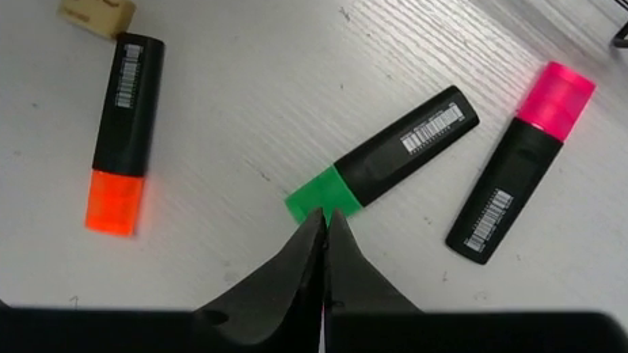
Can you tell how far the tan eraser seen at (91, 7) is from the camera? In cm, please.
27.2
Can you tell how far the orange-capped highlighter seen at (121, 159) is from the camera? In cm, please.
27.3
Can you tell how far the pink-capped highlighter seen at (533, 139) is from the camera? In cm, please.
25.7
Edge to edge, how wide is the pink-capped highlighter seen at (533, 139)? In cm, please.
2.6
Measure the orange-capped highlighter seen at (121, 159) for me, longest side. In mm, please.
104
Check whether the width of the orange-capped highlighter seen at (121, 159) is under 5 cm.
yes
